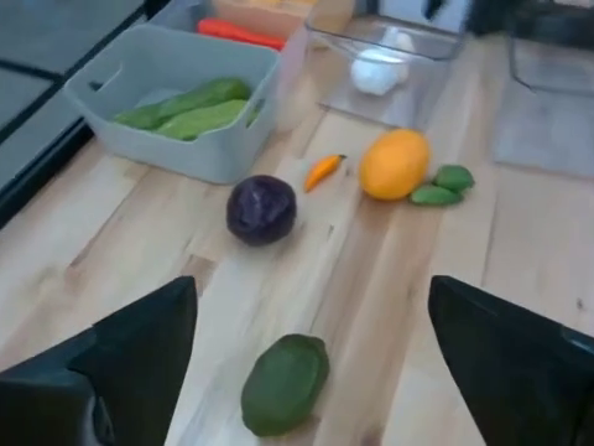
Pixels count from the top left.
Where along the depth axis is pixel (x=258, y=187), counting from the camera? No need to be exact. ~14 inches
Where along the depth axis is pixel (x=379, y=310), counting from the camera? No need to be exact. ~13 inches
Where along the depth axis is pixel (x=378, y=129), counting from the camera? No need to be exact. ~18 inches
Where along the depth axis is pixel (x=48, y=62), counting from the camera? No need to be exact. ~81 inches
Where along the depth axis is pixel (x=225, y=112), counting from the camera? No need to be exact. ~17 inches
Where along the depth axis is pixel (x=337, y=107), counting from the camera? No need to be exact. ~19 inches
